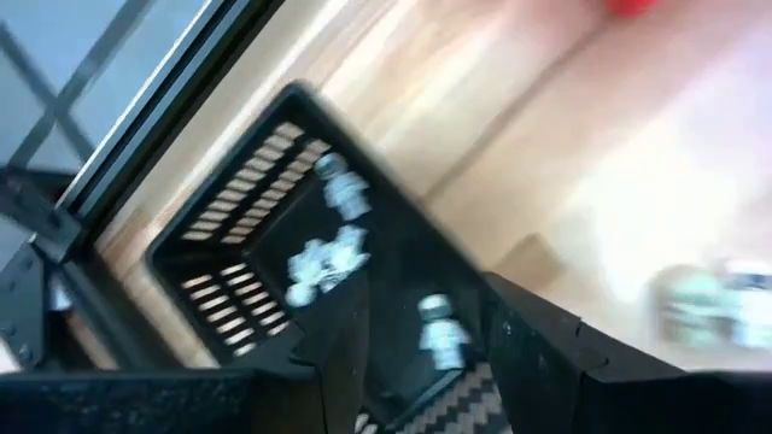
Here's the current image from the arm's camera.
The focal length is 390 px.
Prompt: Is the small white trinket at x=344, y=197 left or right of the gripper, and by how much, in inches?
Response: left by 1.3 inches

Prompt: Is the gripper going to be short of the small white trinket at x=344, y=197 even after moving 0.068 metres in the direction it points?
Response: yes

